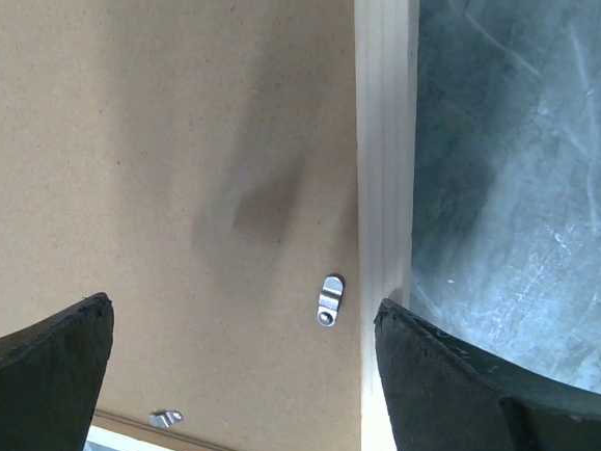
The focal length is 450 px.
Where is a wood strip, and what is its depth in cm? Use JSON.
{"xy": [390, 64], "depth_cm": 14.5}
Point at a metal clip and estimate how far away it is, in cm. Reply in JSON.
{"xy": [332, 286], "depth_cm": 19.0}
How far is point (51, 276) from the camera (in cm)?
25.9
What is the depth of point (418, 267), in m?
0.18
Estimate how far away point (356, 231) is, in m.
0.18
